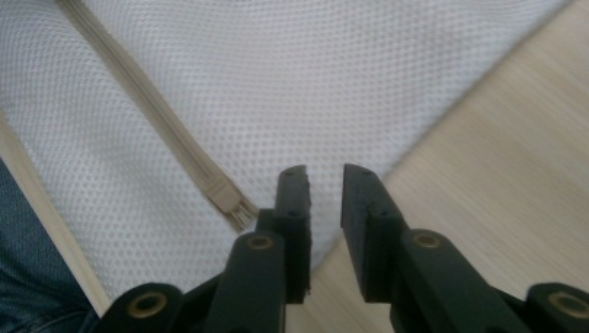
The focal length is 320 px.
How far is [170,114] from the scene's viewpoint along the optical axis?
0.532ft

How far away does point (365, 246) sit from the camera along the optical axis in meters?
0.074

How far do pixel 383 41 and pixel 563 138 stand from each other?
0.093 m

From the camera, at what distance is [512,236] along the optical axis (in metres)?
0.131

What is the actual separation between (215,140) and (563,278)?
0.160 m

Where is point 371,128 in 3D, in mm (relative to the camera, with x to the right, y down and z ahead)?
(36, -18, 149)

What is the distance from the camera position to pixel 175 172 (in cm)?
15.0

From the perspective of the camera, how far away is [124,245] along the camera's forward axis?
0.476 ft

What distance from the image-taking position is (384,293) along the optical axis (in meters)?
0.074

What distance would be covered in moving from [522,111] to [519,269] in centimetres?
7.1

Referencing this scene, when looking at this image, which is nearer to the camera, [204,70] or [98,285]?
[98,285]

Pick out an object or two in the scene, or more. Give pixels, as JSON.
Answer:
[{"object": "mesh", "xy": [294, 89]}]

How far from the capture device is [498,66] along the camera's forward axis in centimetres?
15.1

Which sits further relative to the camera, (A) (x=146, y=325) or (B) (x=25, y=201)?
(B) (x=25, y=201)

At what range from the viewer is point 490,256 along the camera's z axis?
0.130 meters

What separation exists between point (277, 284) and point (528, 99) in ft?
0.501

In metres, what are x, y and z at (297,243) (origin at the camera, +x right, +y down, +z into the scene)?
(0.001, 0.018, 0.075)

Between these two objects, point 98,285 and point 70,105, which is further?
point 70,105
